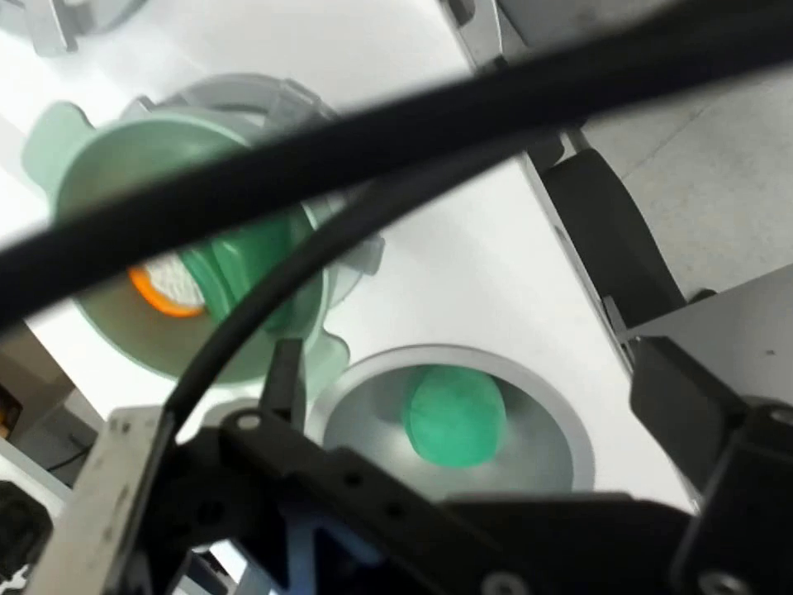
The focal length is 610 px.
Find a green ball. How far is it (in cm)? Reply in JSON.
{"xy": [453, 407], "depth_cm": 34.4}
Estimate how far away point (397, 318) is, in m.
0.317
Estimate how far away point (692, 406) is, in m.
0.135
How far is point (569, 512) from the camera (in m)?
0.095
